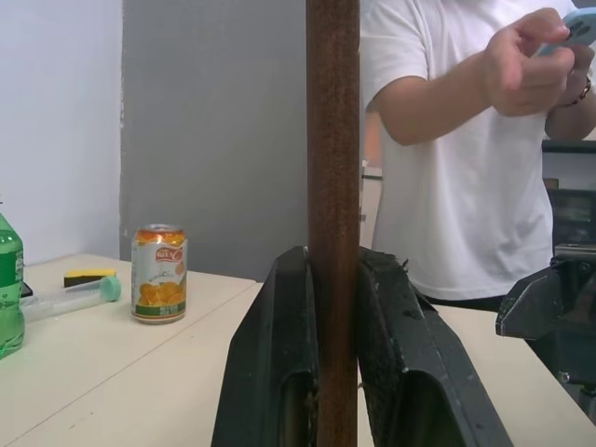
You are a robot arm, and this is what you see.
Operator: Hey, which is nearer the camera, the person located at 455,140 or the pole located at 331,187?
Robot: The pole is closest.
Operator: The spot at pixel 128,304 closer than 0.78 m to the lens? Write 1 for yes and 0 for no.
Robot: 1
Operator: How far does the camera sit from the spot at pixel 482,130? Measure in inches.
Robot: That's 23.5 in.
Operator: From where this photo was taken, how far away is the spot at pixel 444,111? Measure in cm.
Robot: Around 49.1 cm.
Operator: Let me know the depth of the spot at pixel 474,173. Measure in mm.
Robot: About 612 mm from the camera.
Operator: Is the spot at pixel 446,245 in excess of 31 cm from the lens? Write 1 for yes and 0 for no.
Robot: 1
